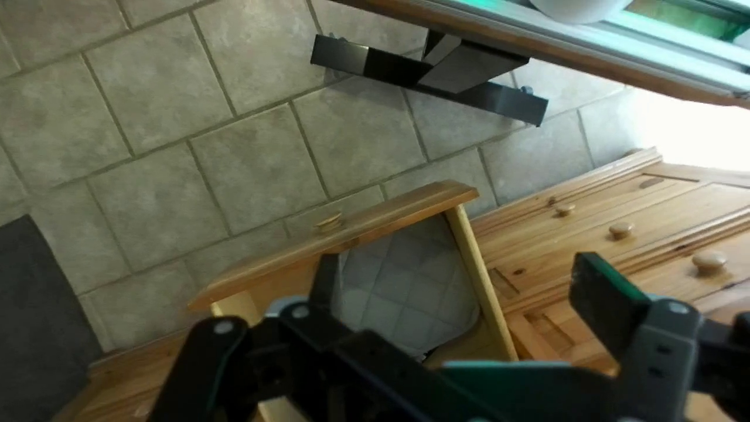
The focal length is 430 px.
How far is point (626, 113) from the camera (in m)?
1.203
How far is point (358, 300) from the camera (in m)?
0.628
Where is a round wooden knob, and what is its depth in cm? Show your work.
Pixel: (709, 259)
Opposite edges: (696, 266), (724, 255)
Span in the image = sqrt((724 - 696)^2 + (266 - 255)^2) = 30 px
True span: about 4.1 cm
Distance = focal length * true span / span in the image = 430 * 4.1 / 30 = 58.8 cm
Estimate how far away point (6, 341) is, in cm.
127.8
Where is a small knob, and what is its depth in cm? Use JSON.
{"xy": [563, 208], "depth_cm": 102.1}
